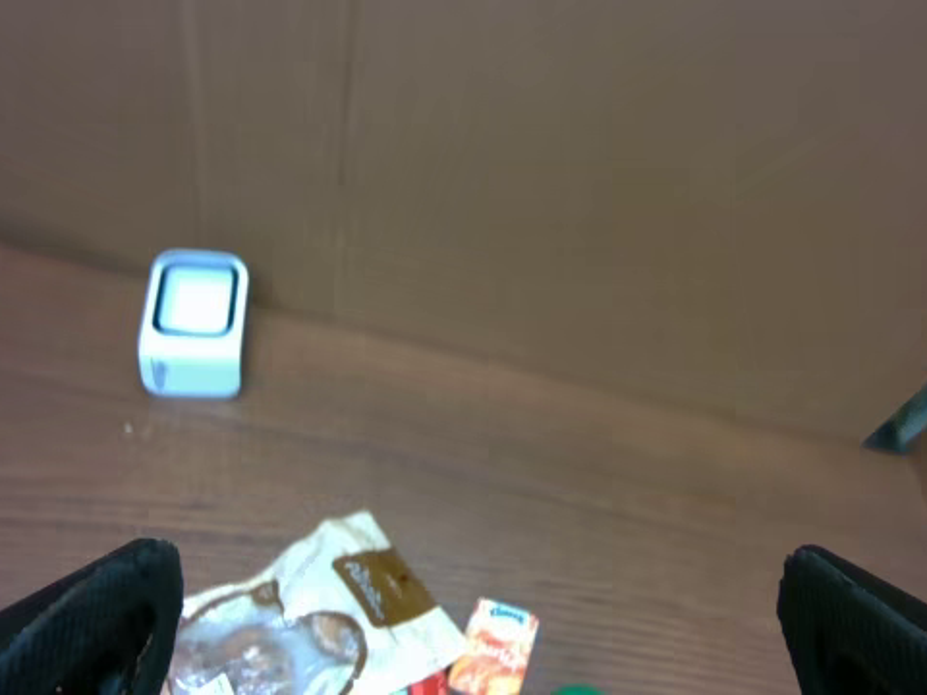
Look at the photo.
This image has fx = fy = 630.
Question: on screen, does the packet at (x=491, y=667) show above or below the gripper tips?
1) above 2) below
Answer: 2

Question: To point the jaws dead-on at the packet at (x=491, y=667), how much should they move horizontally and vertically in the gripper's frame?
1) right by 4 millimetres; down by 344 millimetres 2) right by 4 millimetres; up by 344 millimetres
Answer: 1

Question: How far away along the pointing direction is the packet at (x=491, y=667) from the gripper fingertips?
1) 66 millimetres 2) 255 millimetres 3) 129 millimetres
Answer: 2

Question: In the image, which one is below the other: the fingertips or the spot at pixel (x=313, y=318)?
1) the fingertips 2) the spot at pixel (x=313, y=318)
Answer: 1

